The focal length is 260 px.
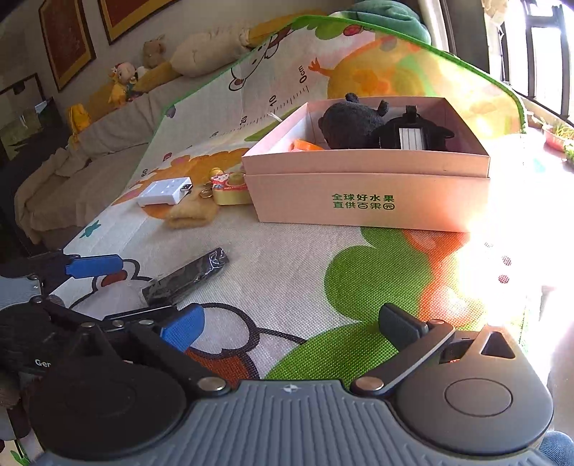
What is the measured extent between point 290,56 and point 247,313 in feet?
1.982

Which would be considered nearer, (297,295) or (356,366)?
(356,366)

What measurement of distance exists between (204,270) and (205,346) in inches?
2.54

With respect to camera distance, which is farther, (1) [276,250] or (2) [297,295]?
(1) [276,250]

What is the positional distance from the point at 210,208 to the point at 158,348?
8.69 inches

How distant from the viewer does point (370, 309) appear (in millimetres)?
159

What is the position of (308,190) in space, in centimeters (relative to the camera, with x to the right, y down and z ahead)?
(1.5, -4.1, 21.1)

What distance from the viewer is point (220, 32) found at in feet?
2.981

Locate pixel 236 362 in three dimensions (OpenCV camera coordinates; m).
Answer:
(-0.033, 0.075, 0.150)

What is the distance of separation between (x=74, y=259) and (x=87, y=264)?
0.014 meters

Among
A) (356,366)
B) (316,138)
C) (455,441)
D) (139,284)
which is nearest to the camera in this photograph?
(455,441)

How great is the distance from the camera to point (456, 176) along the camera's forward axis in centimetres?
15.8

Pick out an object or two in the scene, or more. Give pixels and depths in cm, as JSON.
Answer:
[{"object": "pink box", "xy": [359, 201], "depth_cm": 20.1}, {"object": "yellow tin", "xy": [230, 188], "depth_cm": 27.0}, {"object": "white charger", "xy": [165, 192], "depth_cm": 33.7}, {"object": "tan knitted pouch", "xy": [192, 213], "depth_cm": 27.2}]

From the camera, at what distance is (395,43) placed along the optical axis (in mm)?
360

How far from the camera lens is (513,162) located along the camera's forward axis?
0.734ft

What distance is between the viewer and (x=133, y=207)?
0.364 meters

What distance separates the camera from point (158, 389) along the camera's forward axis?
49 mm

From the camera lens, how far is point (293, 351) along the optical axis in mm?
149
